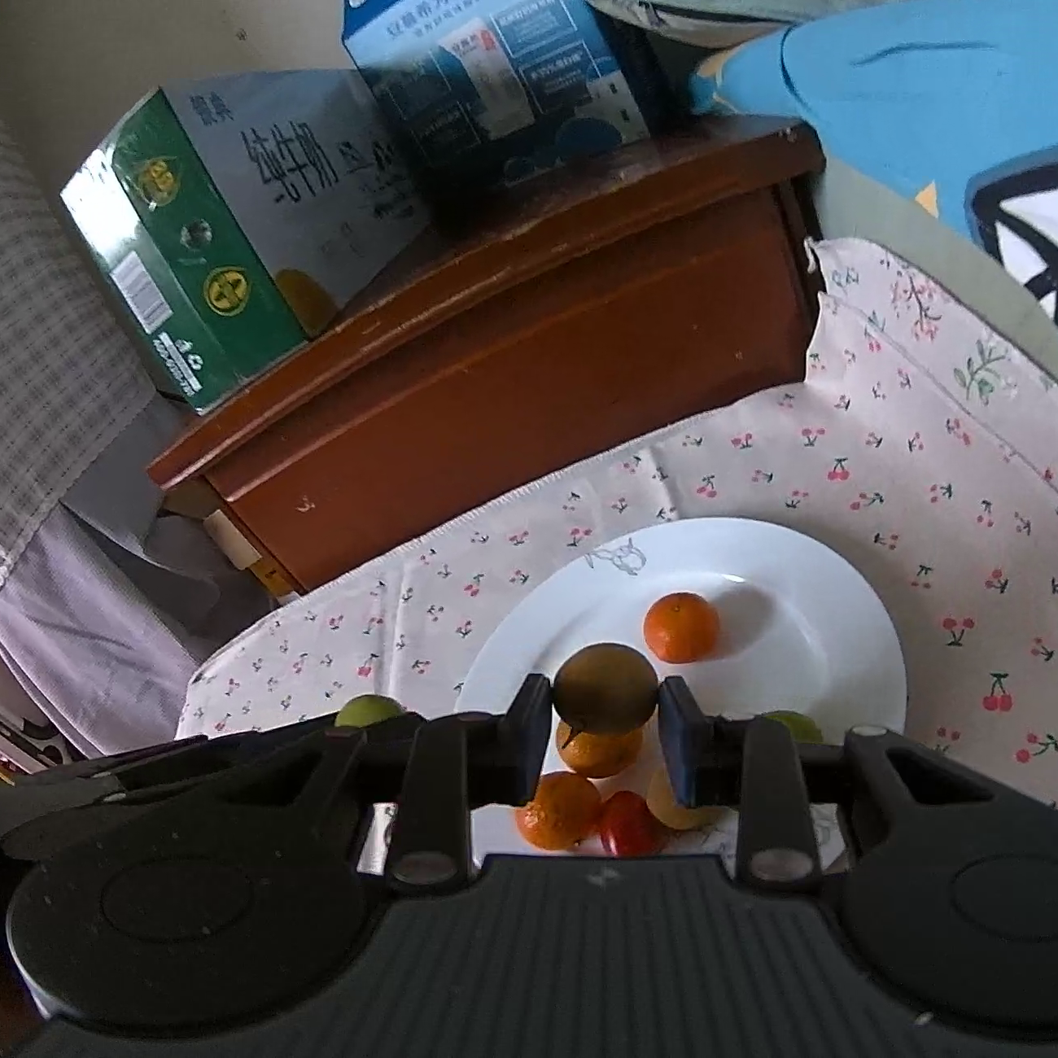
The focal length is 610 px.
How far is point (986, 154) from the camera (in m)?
0.143
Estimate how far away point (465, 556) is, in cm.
39.3
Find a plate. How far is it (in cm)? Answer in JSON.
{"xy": [814, 587], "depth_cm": 25.7}
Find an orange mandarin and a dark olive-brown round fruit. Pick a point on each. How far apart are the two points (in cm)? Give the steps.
Orange mandarin: at (679, 627), depth ~ 25.4 cm
Dark olive-brown round fruit: at (605, 686), depth ~ 13.7 cm
Difference across the image ~ 3.2 cm
Depth difference = 25.4 - 13.7 = 11.7 cm
Total distance = sqrt(difference across the image**2 + depth difference**2) = sqrt(3.2**2 + 11.7**2) = 12.1 cm
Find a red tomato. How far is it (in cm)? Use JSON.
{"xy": [627, 823], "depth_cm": 20.5}
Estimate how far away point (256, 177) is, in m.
0.276
